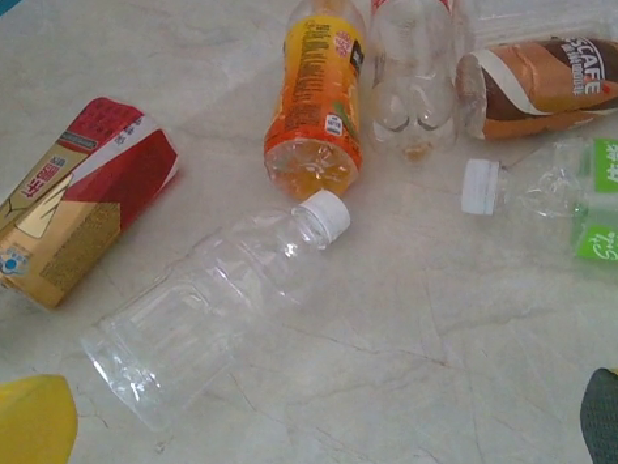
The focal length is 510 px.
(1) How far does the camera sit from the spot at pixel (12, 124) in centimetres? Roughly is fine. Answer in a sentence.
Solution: That's 48 centimeters.
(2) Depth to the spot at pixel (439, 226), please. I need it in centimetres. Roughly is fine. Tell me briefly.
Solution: 33 centimeters from the camera.
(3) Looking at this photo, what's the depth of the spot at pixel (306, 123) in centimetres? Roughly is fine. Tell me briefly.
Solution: Around 31 centimeters.
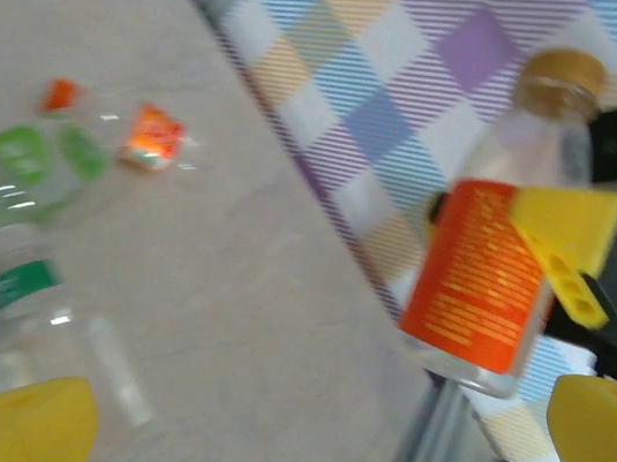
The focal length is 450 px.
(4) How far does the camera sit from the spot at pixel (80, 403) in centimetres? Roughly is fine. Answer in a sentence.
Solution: That's 9 centimeters.
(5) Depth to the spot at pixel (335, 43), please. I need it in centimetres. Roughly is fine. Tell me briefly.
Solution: 71 centimeters from the camera.
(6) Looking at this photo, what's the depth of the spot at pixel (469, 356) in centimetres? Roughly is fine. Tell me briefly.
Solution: Around 19 centimeters.
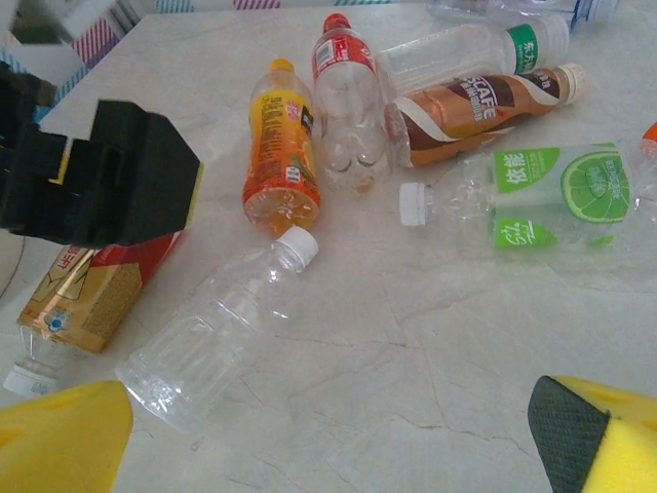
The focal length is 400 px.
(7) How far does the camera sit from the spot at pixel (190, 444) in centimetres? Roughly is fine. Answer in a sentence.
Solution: That's 28 centimeters.
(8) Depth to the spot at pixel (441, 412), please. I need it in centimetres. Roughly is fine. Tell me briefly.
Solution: 25 centimeters from the camera.
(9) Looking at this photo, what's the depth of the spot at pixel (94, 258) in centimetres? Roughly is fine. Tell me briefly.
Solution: Around 32 centimeters.
